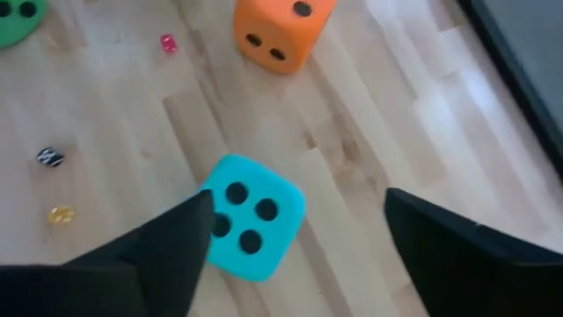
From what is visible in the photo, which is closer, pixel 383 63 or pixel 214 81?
pixel 214 81

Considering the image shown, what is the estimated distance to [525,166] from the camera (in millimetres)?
355

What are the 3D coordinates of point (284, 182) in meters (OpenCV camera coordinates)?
(0.003, 0.020, 0.223)

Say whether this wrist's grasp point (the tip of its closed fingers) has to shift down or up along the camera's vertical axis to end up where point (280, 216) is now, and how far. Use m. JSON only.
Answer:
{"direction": "down", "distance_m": 0.026}

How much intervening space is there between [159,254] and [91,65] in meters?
0.303

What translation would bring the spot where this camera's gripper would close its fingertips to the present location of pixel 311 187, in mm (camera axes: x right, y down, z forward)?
(23, 14, 196)

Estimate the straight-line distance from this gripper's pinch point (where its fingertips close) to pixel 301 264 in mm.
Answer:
200

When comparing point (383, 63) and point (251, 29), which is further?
point (383, 63)

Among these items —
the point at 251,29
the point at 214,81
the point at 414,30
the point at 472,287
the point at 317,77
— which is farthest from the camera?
the point at 414,30

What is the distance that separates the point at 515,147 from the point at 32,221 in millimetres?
533

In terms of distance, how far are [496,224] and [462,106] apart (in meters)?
0.147

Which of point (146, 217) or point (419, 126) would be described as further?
point (419, 126)

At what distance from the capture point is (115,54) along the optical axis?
29.9 cm

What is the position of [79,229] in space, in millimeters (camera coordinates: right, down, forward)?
(-184, 67, 261)

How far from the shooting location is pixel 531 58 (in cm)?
38.3

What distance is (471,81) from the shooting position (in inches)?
14.47

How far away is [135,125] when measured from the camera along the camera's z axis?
28.8cm

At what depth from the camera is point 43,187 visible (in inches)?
10.35

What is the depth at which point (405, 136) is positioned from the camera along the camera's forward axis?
336 mm

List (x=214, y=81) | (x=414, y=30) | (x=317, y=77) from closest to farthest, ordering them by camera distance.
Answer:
(x=214, y=81) → (x=317, y=77) → (x=414, y=30)

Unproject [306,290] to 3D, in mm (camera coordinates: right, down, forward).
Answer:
(26, 132, 284)

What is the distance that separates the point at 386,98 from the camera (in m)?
0.342

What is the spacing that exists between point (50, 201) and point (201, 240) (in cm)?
25.3

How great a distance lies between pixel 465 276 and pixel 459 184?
314 millimetres

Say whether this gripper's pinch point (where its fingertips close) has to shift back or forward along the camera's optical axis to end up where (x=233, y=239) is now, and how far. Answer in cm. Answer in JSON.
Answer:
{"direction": "forward", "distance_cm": 9.6}

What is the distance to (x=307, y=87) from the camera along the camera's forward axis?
32.8 cm

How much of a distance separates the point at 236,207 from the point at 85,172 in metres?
0.166
